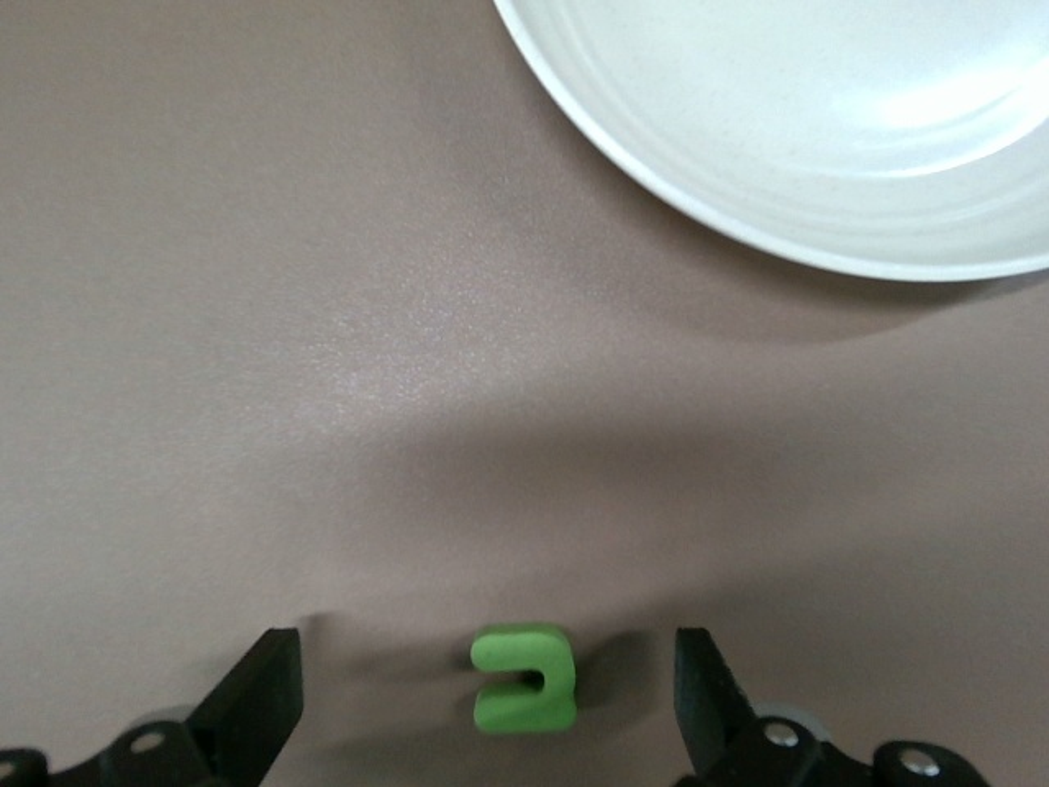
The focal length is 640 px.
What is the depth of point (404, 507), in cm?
15.6
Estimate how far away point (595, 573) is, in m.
0.156
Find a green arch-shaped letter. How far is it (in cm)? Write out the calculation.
Pixel: (508, 709)
Opposite edges: (521, 625), (526, 732)
Apparent span = √((526 - 521)² + (732 - 625)²) = 107 px
Physical span ≈ 2.4 cm
Distance = focal length × physical span / apparent span = 640 × 2.4 / 107 = 14.4 cm
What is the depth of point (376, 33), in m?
0.158
